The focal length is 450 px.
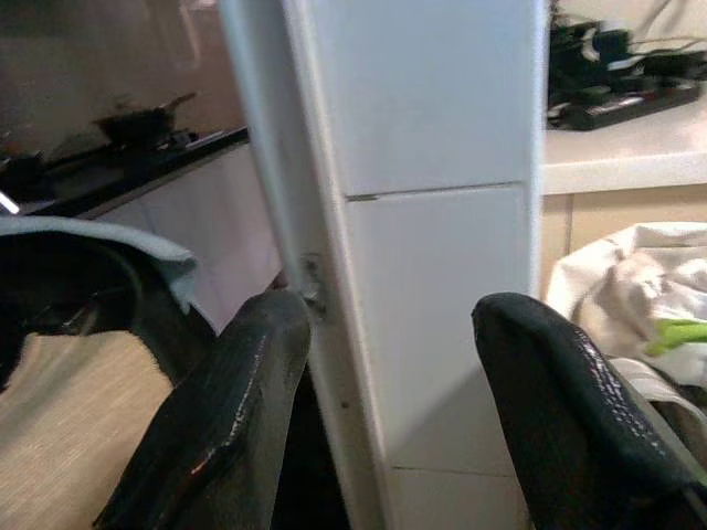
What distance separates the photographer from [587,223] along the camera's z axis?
507 millimetres

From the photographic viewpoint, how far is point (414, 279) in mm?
324

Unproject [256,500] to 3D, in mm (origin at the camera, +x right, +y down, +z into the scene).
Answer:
(-15, 35, 67)

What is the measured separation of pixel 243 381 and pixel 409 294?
0.889ft

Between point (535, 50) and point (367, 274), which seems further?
point (367, 274)

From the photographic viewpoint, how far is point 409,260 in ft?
1.042

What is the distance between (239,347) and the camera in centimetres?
7.3

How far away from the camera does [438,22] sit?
24.6 centimetres

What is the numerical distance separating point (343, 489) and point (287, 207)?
0.947 feet

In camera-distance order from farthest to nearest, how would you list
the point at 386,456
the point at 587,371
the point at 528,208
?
the point at 386,456
the point at 528,208
the point at 587,371

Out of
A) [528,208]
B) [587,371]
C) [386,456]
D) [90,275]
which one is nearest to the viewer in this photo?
[587,371]

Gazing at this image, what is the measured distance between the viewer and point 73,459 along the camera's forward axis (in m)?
0.168

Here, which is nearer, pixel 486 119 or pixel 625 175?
pixel 486 119

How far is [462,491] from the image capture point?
0.416 m

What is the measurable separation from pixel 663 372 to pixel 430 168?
202 millimetres

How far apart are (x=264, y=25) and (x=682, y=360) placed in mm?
326

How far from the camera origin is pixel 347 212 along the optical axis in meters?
0.308

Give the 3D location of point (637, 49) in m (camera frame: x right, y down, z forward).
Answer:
(0.518, -0.410, 0.821)

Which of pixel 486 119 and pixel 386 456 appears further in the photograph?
pixel 386 456

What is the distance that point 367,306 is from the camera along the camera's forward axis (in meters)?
0.343

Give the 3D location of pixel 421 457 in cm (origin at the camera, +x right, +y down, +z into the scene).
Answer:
(5.7, 17.2, 40.6)

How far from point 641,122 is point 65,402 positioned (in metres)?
0.678

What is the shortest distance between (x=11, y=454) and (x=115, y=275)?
0.107 m
